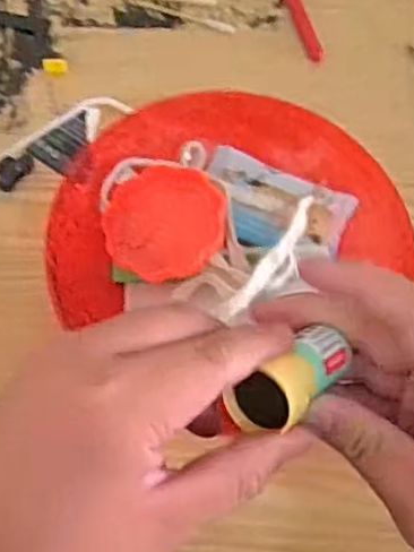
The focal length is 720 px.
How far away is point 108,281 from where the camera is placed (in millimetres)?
435

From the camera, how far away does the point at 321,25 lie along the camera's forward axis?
0.542 meters

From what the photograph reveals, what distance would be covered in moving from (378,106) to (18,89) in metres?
0.248

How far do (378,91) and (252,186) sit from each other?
0.444 feet

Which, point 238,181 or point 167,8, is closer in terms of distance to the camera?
point 238,181

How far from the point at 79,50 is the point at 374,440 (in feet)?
1.178

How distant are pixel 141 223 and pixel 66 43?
15.9 cm

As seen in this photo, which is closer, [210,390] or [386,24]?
[210,390]

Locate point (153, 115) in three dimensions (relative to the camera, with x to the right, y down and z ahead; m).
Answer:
(-0.034, -0.100, 0.459)

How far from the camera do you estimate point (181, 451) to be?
251 mm

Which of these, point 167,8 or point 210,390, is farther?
point 167,8

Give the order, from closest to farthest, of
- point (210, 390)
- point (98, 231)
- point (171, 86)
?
point (210, 390) < point (98, 231) < point (171, 86)

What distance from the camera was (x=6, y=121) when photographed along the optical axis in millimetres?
482

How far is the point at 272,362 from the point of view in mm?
249

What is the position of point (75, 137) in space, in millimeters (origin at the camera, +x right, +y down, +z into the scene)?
(-88, -92, 482)

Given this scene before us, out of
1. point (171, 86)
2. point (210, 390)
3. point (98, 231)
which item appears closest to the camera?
point (210, 390)

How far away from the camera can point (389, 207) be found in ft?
1.477

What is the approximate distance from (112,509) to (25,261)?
0.834ft

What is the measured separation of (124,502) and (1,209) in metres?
0.288

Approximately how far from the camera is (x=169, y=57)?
513 mm

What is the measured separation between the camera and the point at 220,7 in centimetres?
53.5

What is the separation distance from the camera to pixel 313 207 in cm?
46.2

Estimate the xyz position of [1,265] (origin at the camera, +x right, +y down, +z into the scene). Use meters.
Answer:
(-0.125, -0.007, 0.433)
